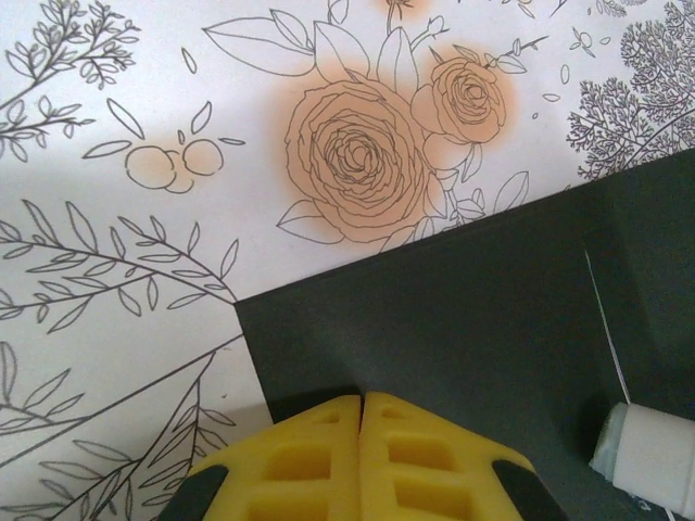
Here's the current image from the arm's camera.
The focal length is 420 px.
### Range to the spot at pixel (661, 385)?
The camera is 5.5 inches from the spot at pixel (661, 385).

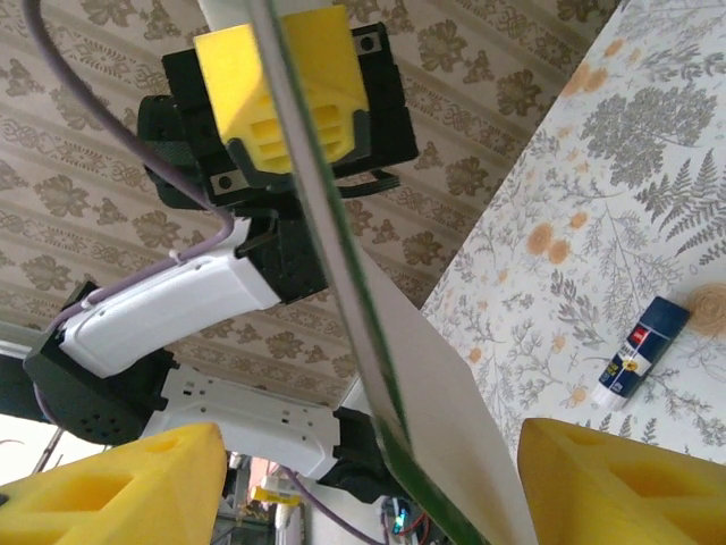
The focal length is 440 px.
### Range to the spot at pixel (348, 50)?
The camera is 5.4 inches from the spot at pixel (348, 50).

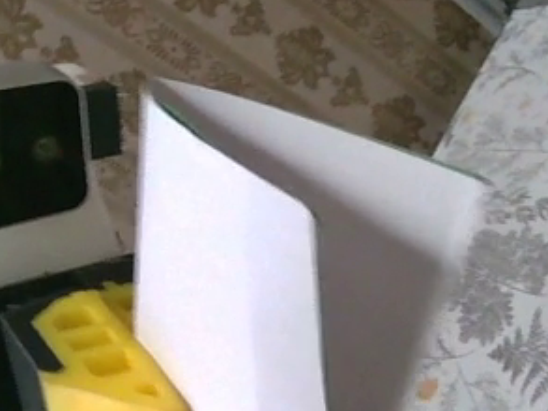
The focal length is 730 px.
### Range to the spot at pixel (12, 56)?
The camera is 27.2 inches from the spot at pixel (12, 56).

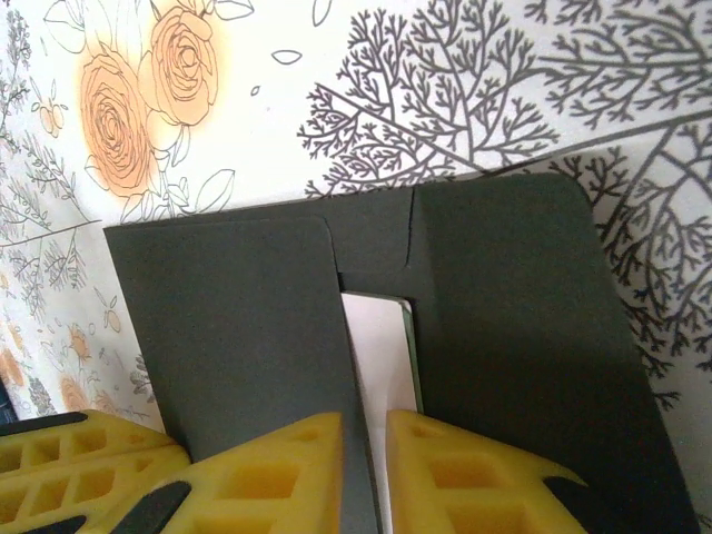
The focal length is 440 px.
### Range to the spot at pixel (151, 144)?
The camera is 4.7 inches from the spot at pixel (151, 144).

